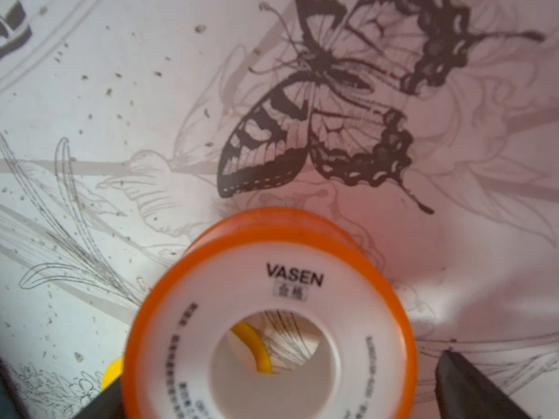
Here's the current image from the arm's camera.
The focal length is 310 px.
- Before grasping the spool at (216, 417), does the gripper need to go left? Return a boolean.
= true
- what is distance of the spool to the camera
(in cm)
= 7.9
